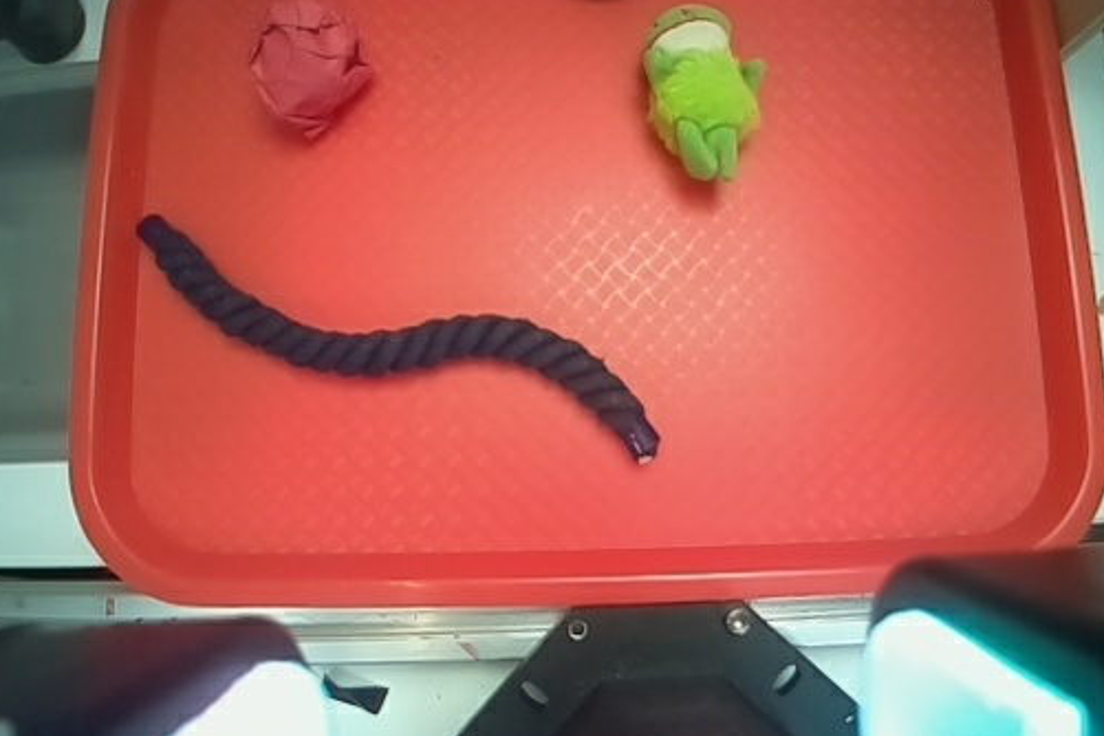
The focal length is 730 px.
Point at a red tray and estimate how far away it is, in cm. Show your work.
Location: (1034, 164)
Edges: (83, 252), (1085, 235)
Apparent span = sqrt((1085 - 83)^2 + (252 - 235)^2) = 1002 px
True span ≈ 40.8 cm
Distance from the camera = focal length * true span / apparent span = 730 * 40.8 / 1002 = 29.7 cm
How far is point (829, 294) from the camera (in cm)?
29.4
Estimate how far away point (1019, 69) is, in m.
0.301
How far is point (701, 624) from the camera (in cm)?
26.4
